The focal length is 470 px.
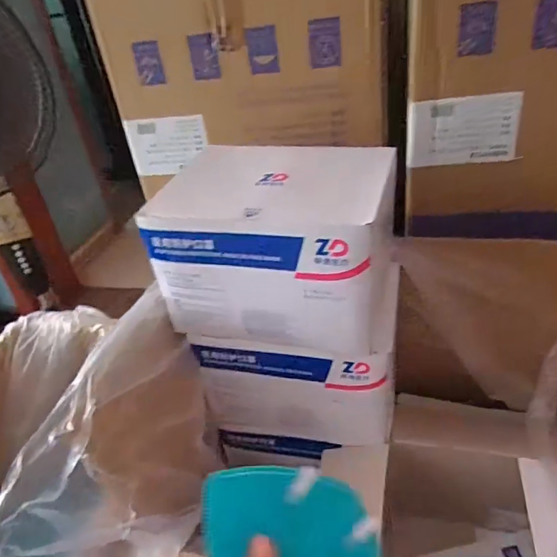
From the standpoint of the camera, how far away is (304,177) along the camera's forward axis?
539 millimetres

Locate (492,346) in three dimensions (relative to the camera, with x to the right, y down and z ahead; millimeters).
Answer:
(321, 102, 708)

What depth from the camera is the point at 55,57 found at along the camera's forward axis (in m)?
2.073

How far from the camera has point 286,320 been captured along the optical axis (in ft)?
1.782

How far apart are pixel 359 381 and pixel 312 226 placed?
0.222 metres

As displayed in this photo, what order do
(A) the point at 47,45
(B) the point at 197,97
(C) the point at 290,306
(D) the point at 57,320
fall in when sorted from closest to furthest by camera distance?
(C) the point at 290,306, (B) the point at 197,97, (D) the point at 57,320, (A) the point at 47,45

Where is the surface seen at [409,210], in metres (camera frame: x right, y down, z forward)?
(0.201, -0.104, 0.722)

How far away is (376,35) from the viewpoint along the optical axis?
0.613 metres

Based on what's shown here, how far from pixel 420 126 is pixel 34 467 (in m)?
0.604

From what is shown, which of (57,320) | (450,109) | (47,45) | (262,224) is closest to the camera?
(262,224)

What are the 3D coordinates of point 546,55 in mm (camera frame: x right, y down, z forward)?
(325, -270, 572)

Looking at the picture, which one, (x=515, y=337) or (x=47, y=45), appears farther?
(x=47, y=45)

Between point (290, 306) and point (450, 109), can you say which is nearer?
point (290, 306)

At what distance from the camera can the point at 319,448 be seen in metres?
0.703

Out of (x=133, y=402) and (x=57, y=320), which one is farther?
(x=57, y=320)

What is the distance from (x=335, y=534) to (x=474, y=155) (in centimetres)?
53.2

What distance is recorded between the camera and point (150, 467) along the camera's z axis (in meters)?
0.558

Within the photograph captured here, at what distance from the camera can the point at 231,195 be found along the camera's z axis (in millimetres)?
528

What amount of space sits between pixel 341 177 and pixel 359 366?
0.740 feet

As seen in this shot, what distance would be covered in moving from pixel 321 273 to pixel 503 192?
351 millimetres

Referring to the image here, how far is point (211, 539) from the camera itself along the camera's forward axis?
0.910 feet

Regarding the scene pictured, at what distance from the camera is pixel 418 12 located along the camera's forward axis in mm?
571

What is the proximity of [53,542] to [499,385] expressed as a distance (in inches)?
24.35
